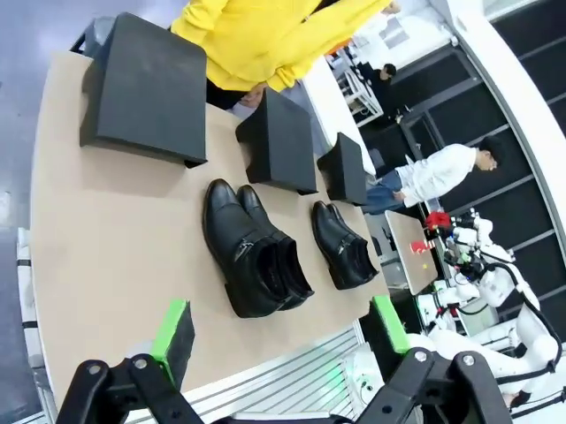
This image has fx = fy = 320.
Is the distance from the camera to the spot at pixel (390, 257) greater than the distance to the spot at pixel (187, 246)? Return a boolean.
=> True
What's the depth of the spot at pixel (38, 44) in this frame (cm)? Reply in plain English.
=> The distance between the lens and the spot at pixel (38, 44) is 115.8 cm.
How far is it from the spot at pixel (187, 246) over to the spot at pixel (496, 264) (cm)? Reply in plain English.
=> The direct distance between the spot at pixel (187, 246) and the spot at pixel (496, 264) works out to 108.5 cm.
